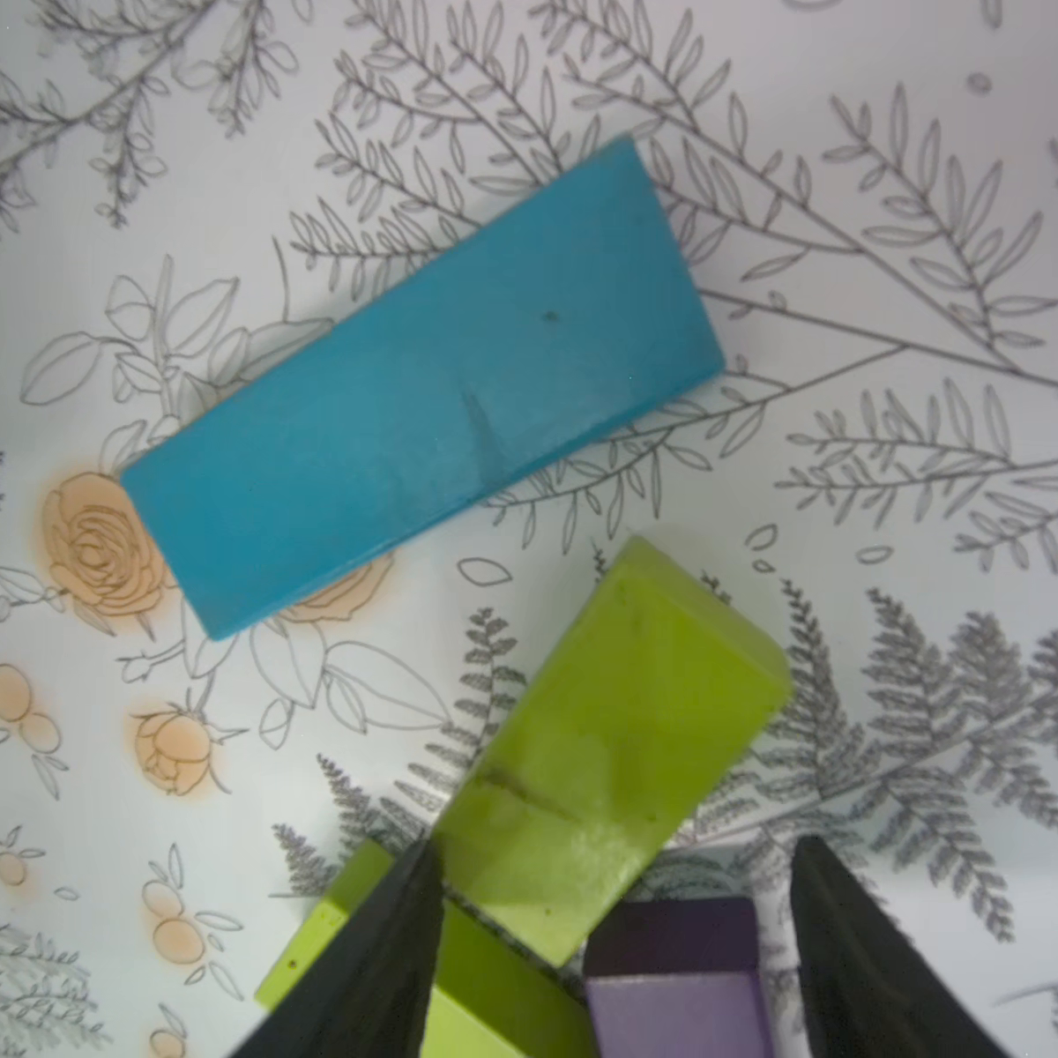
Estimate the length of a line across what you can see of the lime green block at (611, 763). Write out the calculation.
Real size ≈ 3.0 cm
Edges: (523, 695), (683, 818)
Apparent size = √((683 - 523)² + (818 - 695)²) = 202 px
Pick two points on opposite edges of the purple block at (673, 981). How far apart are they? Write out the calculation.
Real size ≈ 2.7 cm
Edges: (586, 986), (758, 977)
Apparent size = √((758 - 586)² + (986 - 977)²) = 172 px
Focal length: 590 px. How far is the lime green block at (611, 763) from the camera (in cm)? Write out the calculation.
Depth = focal length × real size / apparent size = 590 × 3.0 / 202 = 8.8 cm
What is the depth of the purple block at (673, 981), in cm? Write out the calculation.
Depth = focal length × real size / apparent size = 590 × 2.7 / 172 = 9.3 cm
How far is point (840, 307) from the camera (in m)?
0.085
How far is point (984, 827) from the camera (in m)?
0.096
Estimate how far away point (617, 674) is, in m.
0.085
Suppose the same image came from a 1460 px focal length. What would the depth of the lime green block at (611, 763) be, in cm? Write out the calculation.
Depth = focal length × real size / apparent size = 1460 × 3.0 / 202 = 21.7 cm
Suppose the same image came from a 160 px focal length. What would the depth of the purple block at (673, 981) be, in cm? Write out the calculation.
Depth = focal length × real size / apparent size = 160 × 2.7 / 172 = 2.5 cm
